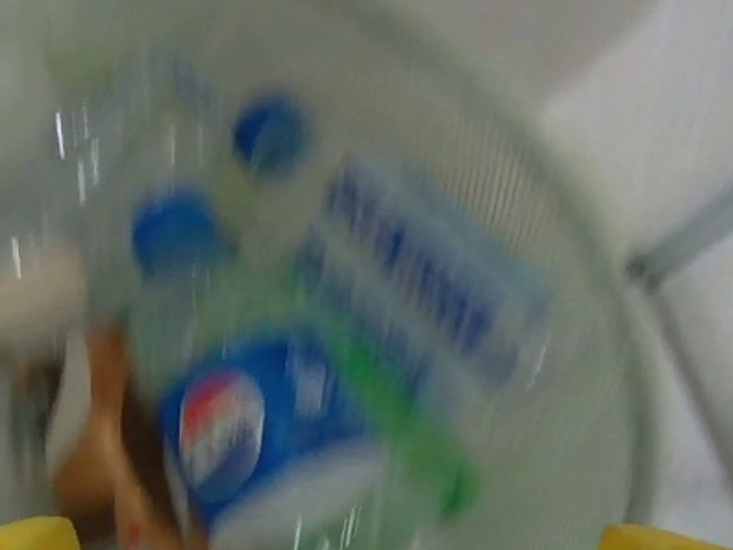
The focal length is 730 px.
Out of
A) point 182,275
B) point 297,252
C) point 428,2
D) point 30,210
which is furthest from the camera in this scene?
point 428,2

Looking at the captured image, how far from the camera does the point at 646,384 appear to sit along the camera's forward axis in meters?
0.236

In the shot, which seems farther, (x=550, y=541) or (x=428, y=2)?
(x=428, y=2)

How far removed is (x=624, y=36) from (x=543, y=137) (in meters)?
0.294

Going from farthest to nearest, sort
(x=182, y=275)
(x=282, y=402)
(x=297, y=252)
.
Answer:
(x=297, y=252)
(x=182, y=275)
(x=282, y=402)

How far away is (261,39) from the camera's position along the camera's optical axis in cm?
28.3

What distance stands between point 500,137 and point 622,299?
0.077 meters

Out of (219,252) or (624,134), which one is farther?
(624,134)

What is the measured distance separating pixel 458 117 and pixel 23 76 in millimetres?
160

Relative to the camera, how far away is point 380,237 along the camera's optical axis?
9.55 inches

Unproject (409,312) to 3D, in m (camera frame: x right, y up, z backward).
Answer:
(0.014, -0.012, -0.235)

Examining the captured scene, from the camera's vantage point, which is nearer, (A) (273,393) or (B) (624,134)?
(A) (273,393)

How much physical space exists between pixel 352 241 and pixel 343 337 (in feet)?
0.119

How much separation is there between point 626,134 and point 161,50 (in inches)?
17.93

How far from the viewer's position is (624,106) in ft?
1.945

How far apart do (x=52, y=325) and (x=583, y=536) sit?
166 millimetres

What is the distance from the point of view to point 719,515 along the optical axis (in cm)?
64.4

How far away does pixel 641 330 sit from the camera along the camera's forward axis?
248 mm

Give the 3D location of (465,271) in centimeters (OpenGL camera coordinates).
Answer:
(3.1, 0.1, -23.4)

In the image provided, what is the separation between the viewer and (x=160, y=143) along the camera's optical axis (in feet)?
1.019

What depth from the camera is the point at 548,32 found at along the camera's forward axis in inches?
19.85

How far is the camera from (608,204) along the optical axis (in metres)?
0.717

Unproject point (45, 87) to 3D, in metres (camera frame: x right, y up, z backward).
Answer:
(-0.118, 0.068, -0.265)
